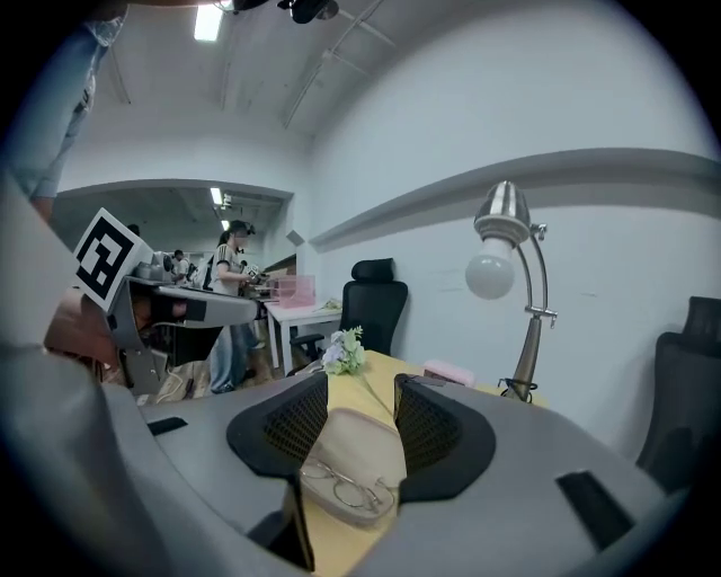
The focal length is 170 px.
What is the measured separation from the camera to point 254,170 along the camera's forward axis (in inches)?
60.31

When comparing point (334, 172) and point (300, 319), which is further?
point (334, 172)

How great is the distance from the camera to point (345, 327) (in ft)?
3.889

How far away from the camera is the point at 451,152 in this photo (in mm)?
577

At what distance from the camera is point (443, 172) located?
622mm

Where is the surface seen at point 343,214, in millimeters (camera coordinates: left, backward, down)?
(152, -1278, -604)

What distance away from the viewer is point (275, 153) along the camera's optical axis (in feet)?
5.377

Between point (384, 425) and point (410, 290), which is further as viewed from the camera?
point (410, 290)

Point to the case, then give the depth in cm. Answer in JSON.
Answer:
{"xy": [361, 442], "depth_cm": 20.7}

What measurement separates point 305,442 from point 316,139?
2.817 metres

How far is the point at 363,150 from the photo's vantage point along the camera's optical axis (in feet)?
3.462

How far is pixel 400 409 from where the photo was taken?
94mm

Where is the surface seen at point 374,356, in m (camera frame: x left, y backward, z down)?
(-0.044, -0.578, 0.233)

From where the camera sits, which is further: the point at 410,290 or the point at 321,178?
the point at 321,178

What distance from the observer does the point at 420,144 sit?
0.689 meters

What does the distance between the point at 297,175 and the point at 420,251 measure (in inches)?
75.15

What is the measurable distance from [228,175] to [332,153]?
1.197 m

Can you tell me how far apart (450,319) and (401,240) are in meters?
0.549
